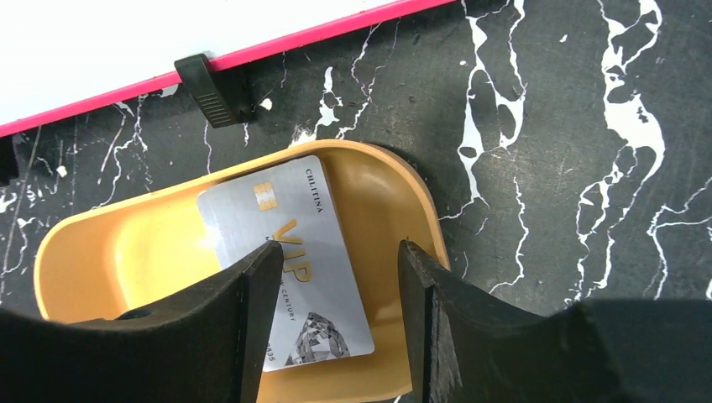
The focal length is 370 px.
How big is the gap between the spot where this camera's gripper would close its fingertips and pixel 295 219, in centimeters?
2.1

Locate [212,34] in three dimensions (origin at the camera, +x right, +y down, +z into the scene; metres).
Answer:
(-0.054, -0.064, 0.136)

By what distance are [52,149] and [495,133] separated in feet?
0.794

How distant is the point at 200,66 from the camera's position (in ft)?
0.458

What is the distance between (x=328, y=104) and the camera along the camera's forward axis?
169 mm

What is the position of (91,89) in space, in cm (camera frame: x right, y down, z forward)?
(-11.7, -5.1, 15.9)

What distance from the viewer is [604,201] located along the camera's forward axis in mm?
150

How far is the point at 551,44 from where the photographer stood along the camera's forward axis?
0.145m

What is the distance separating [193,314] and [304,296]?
0.086 m

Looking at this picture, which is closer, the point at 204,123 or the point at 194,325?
the point at 194,325

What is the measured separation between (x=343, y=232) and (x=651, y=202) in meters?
0.128

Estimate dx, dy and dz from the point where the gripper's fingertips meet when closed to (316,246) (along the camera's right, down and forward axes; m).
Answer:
(-0.009, -0.001, 0.001)

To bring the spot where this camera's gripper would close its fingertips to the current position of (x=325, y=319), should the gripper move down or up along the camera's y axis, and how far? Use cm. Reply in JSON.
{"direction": "down", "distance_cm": 3.1}

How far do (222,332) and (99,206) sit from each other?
178 millimetres

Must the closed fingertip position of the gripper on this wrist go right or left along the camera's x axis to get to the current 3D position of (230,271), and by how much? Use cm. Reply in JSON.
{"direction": "left", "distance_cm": 2.9}

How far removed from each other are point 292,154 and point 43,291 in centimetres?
14.0

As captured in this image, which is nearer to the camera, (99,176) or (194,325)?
(194,325)

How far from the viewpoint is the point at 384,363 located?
0.520 feet

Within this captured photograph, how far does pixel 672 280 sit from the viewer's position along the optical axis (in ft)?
0.488

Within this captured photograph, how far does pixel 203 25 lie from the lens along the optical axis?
13.3 cm

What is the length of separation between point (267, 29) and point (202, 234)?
10.9cm

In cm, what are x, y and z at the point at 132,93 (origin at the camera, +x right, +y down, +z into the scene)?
(-9.9, -4.9, 16.0)

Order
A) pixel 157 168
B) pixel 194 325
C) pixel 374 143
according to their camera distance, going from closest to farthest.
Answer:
pixel 194 325, pixel 374 143, pixel 157 168

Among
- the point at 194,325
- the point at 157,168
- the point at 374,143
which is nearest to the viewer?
the point at 194,325

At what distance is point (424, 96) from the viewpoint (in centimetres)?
15.9

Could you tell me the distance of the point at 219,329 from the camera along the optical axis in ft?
0.254

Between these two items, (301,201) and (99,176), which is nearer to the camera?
(301,201)
